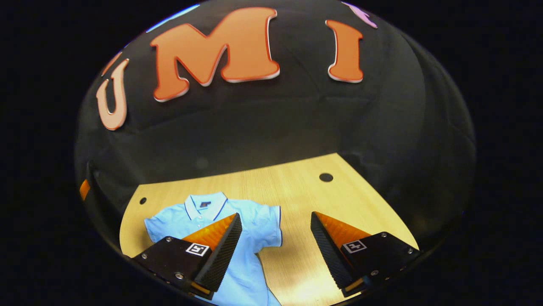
The wooden table at (297, 186) and the light blue polo shirt at (250, 238) sit about 25.1 centimeters from each other.
distance from the spot at pixel (282, 57) to the spot at pixel (325, 229) is roughly 38.4 centimeters
The estimated depth of the wooden table at (297, 186) from the camera is 45.8 centimeters.
Looking through the camera, the light blue polo shirt at (250, 238) is about 29.3 centimeters away.
